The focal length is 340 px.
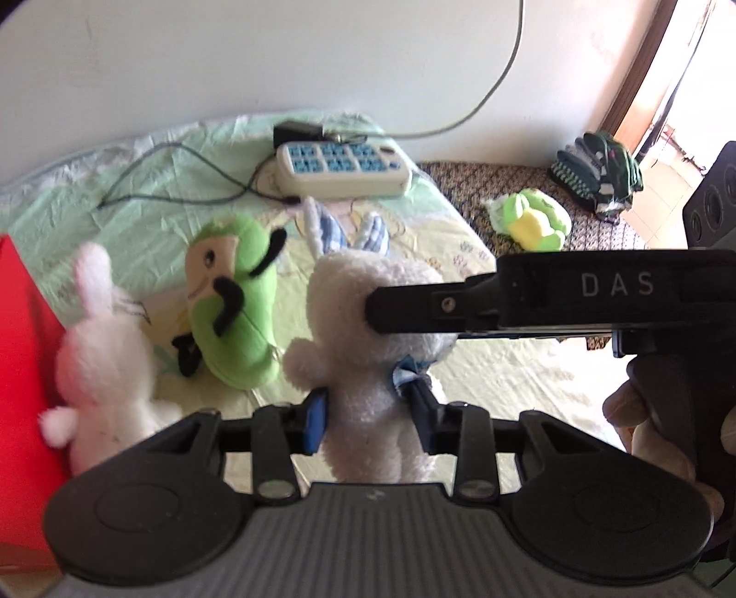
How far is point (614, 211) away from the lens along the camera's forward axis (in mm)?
851

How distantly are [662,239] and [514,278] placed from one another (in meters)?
2.318

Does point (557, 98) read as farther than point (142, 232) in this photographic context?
Yes

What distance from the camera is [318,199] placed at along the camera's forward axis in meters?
0.385

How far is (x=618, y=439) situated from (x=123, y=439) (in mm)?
423

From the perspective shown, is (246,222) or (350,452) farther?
(246,222)

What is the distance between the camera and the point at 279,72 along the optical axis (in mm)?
459

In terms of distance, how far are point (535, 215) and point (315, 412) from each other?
646 millimetres

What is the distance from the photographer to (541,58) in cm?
61.7

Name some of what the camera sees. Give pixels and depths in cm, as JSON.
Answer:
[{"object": "small white bunny", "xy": [101, 359], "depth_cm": 15.1}, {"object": "green toy", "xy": [235, 308], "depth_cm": 20.5}]

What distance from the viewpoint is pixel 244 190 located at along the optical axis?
1.225 ft

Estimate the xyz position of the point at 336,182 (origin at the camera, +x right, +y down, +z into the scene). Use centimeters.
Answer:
(-4.9, -14.4, 37.8)

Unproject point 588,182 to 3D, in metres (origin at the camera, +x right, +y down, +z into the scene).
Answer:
(0.623, -0.371, 0.835)

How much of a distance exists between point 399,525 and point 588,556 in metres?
0.034

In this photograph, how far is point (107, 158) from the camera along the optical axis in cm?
36.2

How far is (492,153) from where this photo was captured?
844 mm

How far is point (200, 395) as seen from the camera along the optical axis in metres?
0.222

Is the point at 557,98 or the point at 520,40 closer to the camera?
the point at 520,40
